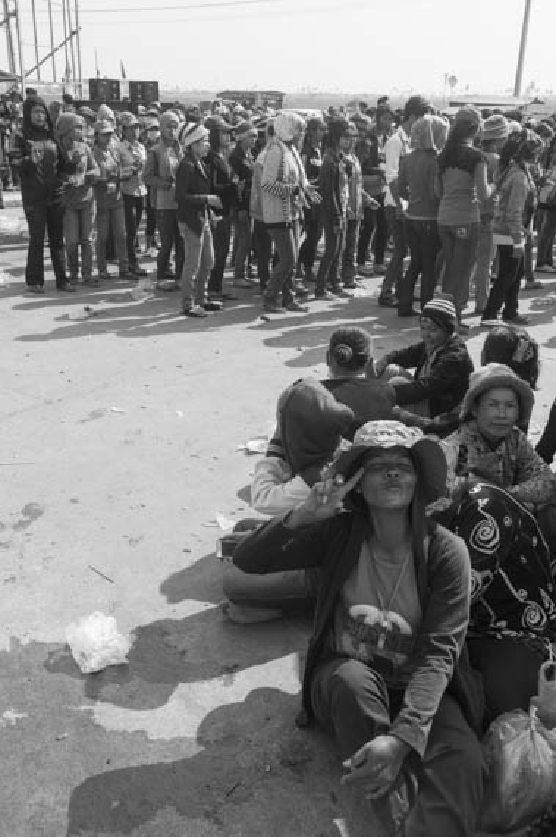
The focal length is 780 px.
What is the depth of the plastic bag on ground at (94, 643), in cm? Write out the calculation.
Opposite edges: (71, 656), (129, 634)
Real size ≈ 25.5 cm
Apparent size = √((129 - 71)² + (656 - 634)²) = 62 px
Depth = focal length · real size / apparent size = 780 · 25.5 / 62 = 320.8 cm
